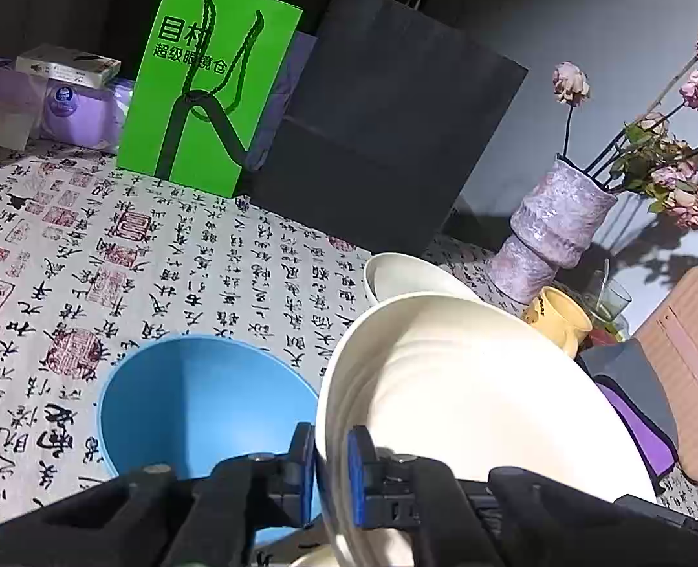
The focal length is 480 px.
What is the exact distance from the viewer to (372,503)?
0.323ft

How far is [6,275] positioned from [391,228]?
495 mm

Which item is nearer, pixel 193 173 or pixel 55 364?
pixel 55 364

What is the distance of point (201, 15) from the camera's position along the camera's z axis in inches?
20.10

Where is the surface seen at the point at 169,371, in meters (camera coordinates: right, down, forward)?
(-0.124, 0.060, 0.315)

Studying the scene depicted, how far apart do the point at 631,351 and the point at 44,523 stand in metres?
0.786

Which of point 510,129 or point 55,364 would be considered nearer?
point 55,364

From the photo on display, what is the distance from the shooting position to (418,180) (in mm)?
642

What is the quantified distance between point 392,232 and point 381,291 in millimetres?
104

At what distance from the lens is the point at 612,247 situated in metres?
1.044

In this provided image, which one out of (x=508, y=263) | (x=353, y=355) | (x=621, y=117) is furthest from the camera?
(x=621, y=117)

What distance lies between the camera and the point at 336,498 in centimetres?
13.3

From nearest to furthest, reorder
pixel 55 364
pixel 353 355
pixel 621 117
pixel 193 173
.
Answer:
pixel 353 355 → pixel 55 364 → pixel 193 173 → pixel 621 117

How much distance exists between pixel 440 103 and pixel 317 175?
0.190m

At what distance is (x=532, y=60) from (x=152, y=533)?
1899mm

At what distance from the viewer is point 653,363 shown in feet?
2.284

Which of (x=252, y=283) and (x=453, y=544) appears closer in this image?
(x=453, y=544)

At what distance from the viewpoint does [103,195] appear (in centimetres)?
53.1

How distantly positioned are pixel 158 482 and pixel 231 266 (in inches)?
18.21

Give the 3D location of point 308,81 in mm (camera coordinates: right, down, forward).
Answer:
(-51, -260, 583)

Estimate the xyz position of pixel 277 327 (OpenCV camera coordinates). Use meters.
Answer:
(-0.071, 0.044, 0.480)

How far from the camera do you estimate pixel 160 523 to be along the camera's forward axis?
0.072m

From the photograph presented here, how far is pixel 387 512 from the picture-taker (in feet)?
0.319
